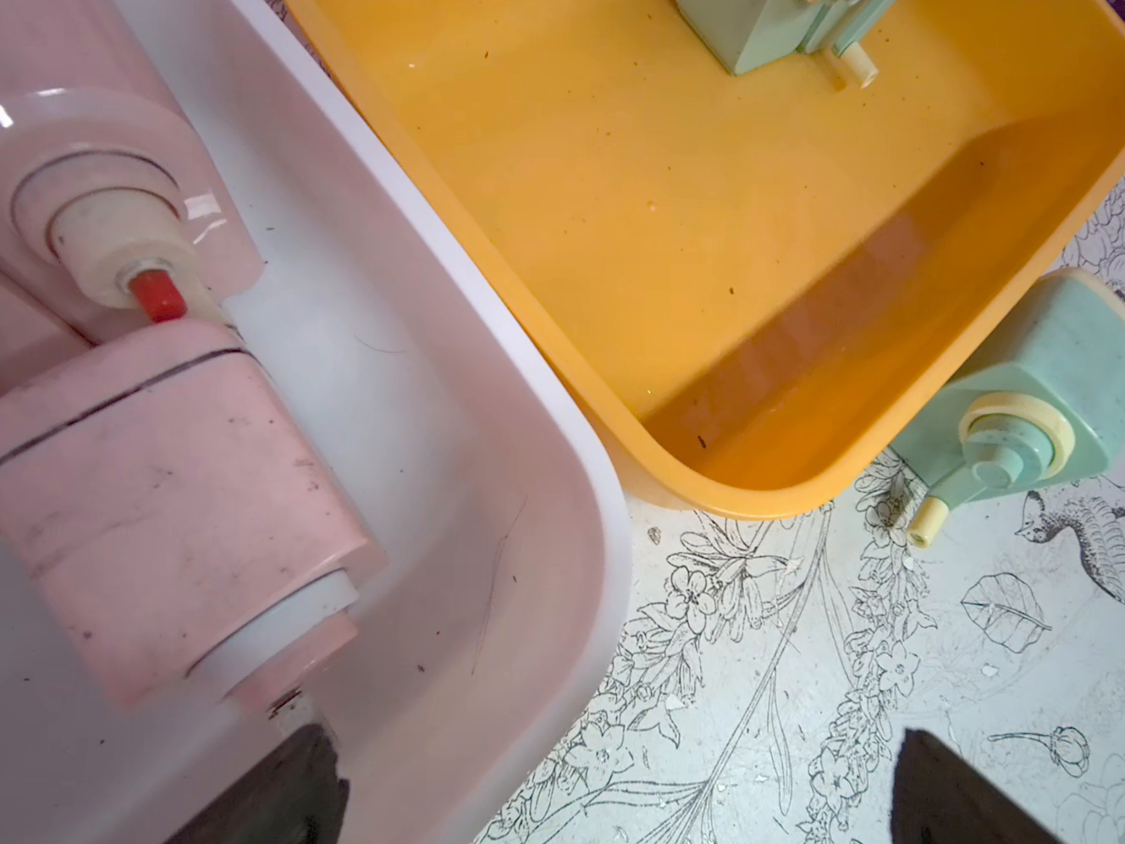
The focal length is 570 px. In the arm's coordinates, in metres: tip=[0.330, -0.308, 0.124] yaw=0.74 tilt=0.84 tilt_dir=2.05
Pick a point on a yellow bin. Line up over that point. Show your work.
Yellow bin: pixel (754, 248)
Where the gripper would land: (569, 728)
Offset right in the image ≈ 0.095 m
Offset up in the image ≈ 0.184 m
Image right, in the arm's axes = (cos(yaw), sin(yaw)) = (cos(0.74), sin(0.74)) = (0.738, 0.674)
Image up, in the arm's axes = (-sin(yaw), cos(yaw)) = (-0.674, 0.738)
Move = offset right * image right + offset up * image up = 0.095 * (0.738, 0.674) + 0.184 * (-0.674, 0.738) = (-0.054, 0.200) m
Goal = tip + move = (0.330, -0.308) + (-0.054, 0.200) = (0.276, -0.108) m
Length of the move = sqrt((-0.054)^2 + 0.200^2) = 0.207 m
Lined up before moving (within 0.02 m)? 0.207 >= 0.02, so no
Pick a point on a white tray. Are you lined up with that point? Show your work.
White tray: pixel (3, 791)
Where the gripper would land: (569, 728)
Offset right in the image ≈ -0.141 m
Offset up in the image ≈ -0.018 m
Image right, in the arm's axes = (cos(yaw), sin(yaw)) = (cos(0.74), sin(0.74)) = (0.738, 0.674)
Image up, in the arm's axes = (-sin(yaw), cos(yaw)) = (-0.674, 0.738)
Move = offset right * image right + offset up * image up = -0.141 * (0.738, 0.674) + (-0.018) * (-0.674, 0.738) = (-0.092, -0.108) m
Goal = tip + move = (0.330, -0.308) + (-0.092, -0.108) = (0.238, -0.416) m
Length of the move = sqrt((-0.092)^2 + (-0.108)^2) = 0.142 m
Lined up (within 0.02 m)? 0.142 >= 0.02, so no
